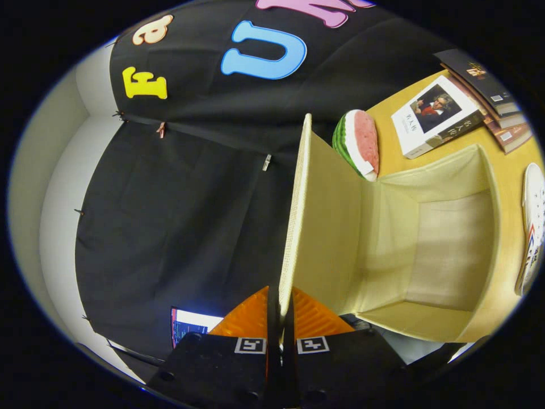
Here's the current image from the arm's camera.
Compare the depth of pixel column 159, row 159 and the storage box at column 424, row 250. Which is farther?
Pixel column 159, row 159.
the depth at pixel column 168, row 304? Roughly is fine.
74 cm.
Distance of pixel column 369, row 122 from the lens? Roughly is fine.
50 cm.
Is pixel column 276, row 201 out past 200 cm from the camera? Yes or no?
No.
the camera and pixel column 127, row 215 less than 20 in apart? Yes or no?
No.
